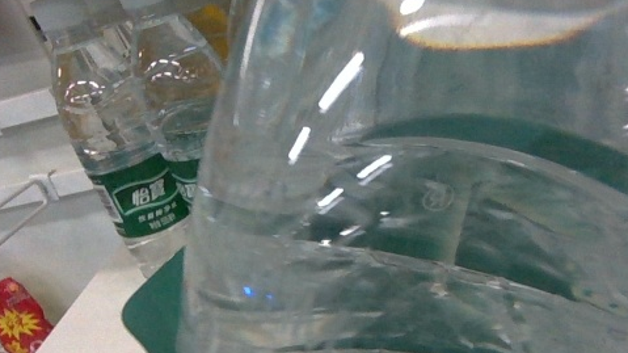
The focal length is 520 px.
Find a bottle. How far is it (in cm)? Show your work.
Position in the image: (101, 106)
Edge pixels: (72, 146), (148, 114)
Size in the image = √((148 - 72)² + (146 - 114)²) = 82 px
Actual size ≈ 5.9 cm
Distance from the camera = focal length × actual size / size in the image = 520 × 5.9 / 82 = 37.4 cm
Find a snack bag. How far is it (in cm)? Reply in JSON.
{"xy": [1, 306], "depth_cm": 75.7}
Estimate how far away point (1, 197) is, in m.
0.673
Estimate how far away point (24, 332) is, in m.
0.784
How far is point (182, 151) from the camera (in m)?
0.346
